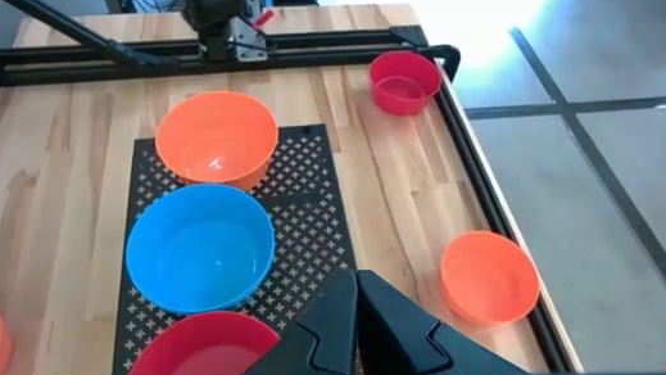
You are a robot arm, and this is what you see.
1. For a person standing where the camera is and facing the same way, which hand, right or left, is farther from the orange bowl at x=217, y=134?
Right
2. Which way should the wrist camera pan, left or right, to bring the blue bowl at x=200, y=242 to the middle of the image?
Left
